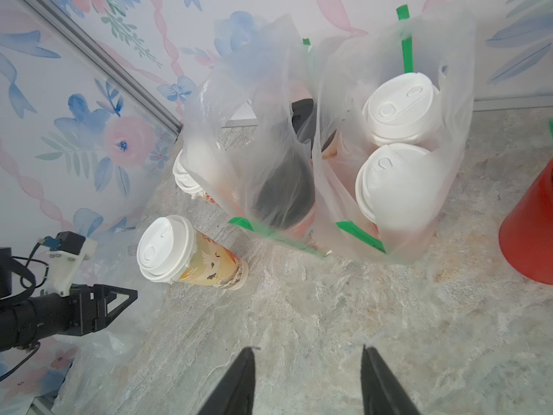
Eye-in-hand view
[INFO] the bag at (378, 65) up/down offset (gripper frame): 10.9cm up
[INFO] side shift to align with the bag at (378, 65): 6.9cm to the right
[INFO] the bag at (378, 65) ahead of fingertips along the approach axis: 24.8cm
